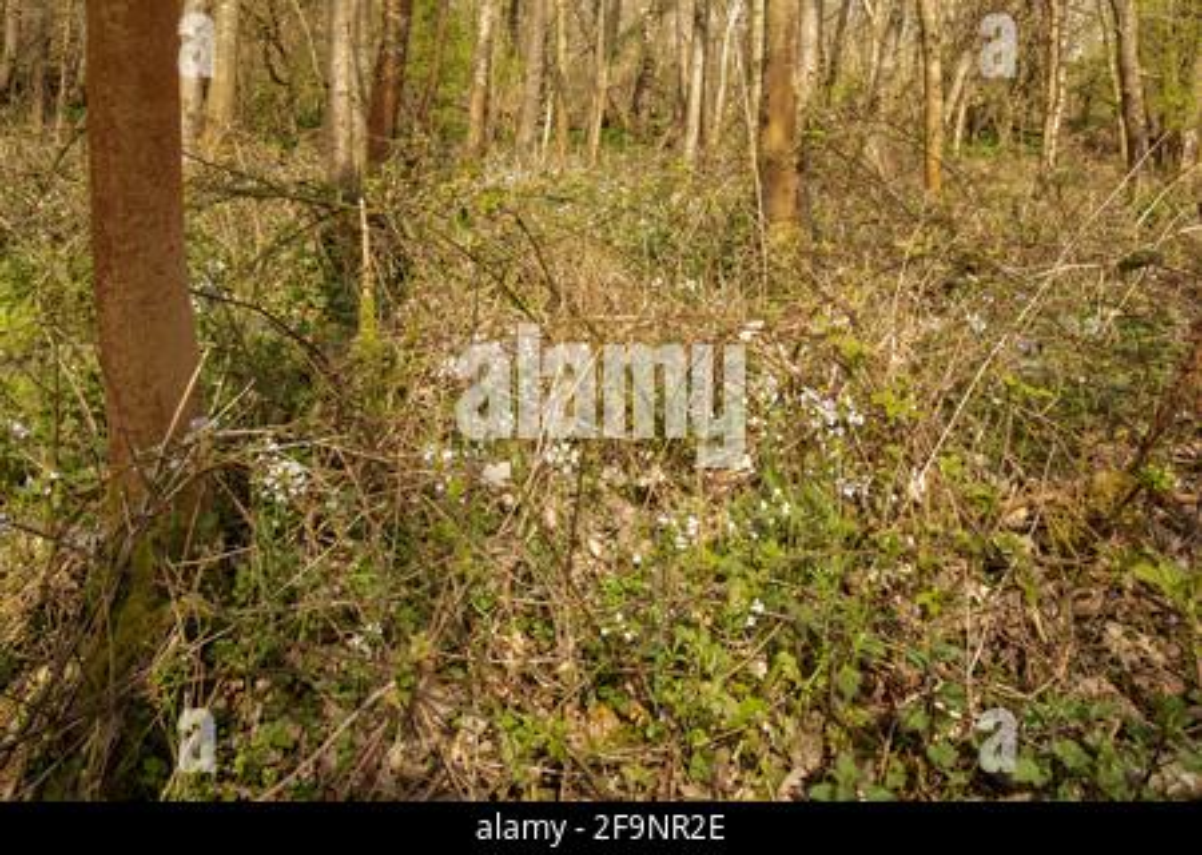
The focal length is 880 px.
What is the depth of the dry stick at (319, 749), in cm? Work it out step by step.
Opposite edges: (264, 801), (394, 682)
True size ~ 43.7 cm
Size in the image = sqrt((394 - 264)**2 + (801 - 682)**2) = 176 px
Distance from the camera = focal length * true size / size in the image = 880 * 43.7 / 176 = 218.5 cm
